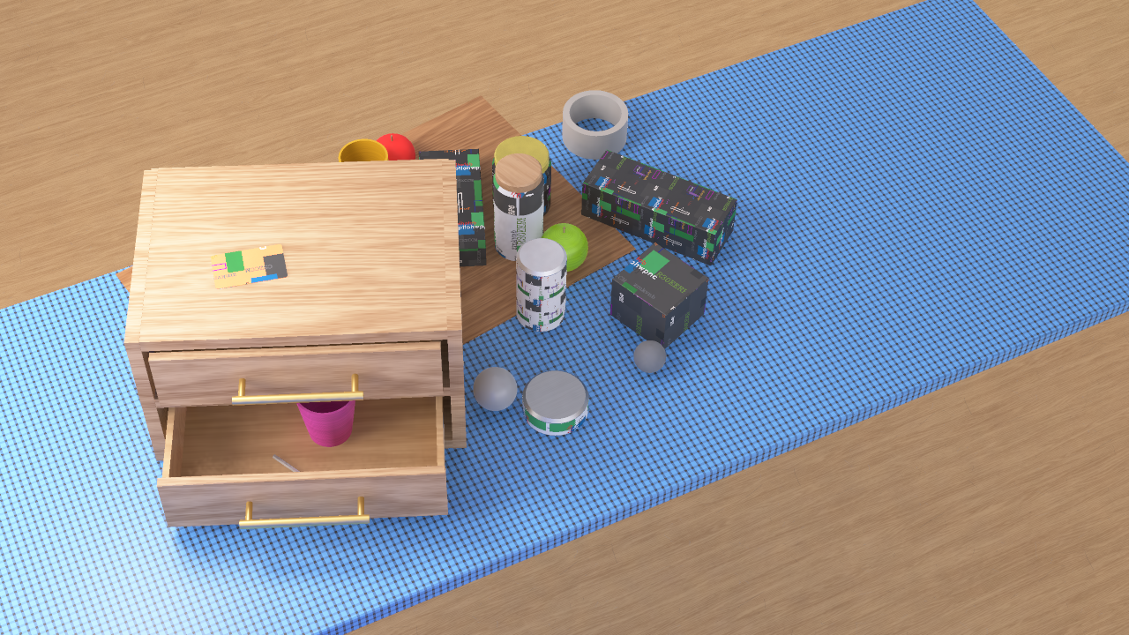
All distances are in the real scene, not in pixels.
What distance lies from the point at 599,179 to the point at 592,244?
92mm

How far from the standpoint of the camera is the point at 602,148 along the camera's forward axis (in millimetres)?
2567

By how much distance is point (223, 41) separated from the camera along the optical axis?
4075 mm

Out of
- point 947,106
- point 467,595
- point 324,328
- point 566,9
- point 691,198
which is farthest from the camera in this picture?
point 566,9

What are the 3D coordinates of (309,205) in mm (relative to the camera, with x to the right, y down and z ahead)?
(-315, -138, 2188)

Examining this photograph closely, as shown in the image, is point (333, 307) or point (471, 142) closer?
point (333, 307)

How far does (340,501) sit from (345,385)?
0.458 feet

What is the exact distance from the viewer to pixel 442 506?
215.1 centimetres

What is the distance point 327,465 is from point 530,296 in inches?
13.61

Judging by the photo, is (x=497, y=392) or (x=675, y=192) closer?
(x=497, y=392)

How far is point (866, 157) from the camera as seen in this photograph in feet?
8.519

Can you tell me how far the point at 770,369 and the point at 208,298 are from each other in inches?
29.23

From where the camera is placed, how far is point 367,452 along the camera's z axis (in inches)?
87.40

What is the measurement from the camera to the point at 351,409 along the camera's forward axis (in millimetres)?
2182

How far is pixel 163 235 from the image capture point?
2153 mm

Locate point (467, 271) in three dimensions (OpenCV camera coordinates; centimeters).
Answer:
(-13.4, -6.4, 244.0)

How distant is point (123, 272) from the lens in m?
2.427
